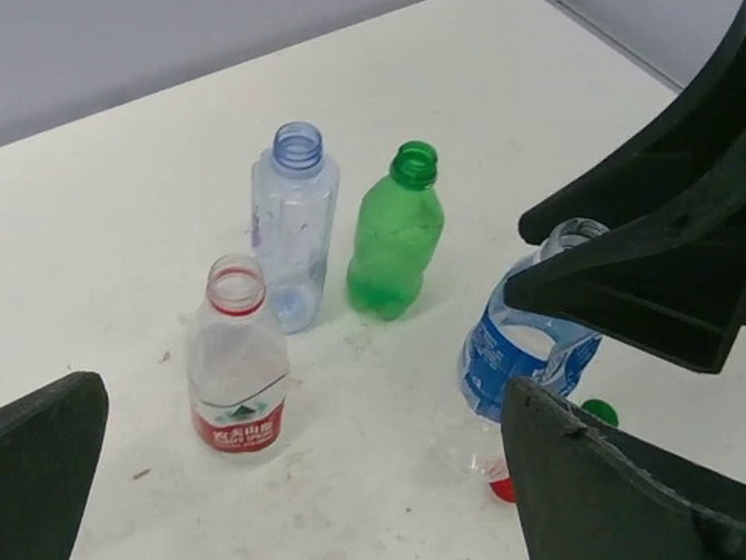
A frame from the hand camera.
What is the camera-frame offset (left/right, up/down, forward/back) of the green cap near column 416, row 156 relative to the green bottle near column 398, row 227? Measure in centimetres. right 0.9 cm, up 4.3 cm, back 2.6 cm
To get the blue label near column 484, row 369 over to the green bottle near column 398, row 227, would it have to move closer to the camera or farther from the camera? farther
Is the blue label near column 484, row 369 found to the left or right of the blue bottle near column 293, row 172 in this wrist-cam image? right
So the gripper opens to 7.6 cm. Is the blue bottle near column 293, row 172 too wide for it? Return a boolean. false
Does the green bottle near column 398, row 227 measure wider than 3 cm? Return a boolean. true
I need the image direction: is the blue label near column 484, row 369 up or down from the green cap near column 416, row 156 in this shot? down
